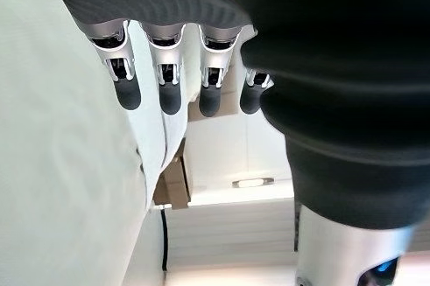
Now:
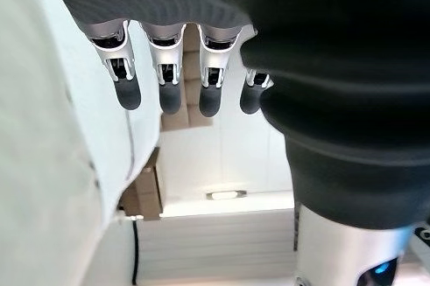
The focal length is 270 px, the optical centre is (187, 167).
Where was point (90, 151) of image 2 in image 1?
[135, 139]
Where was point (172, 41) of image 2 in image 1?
on the gripper
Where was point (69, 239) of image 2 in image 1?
[124, 216]
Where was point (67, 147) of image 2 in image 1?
[119, 134]
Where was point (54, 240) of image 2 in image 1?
[114, 216]
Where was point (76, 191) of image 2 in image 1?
[127, 175]
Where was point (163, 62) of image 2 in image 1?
on the gripper
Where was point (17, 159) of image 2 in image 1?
[88, 143]
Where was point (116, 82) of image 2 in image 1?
on the gripper
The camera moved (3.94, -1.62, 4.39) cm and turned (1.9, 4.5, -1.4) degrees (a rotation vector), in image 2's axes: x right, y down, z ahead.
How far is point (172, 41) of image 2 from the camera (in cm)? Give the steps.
Match in image 1: it moves with the camera, so can't triangulate
Depth ≈ 13.1 cm
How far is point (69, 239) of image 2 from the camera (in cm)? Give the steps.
Match in image 1: (124, 216)
Lens distortion: small
Without the rotation = (124, 216) rotated by (-1.9, -4.5, 1.4) degrees = (99, 225)
Disparity in x = 99 − 69 = 30 px
Pixels from centre = 99 − 187 = -88 px
Depth = (focal length × move right − pixels from centre × move ahead) / disparity = (270 × 3.94 − (-88) × 4.39) / 30 = (1063.8 − (-386.32)) / 30 = 1450.12 / 30 = 48.3 cm
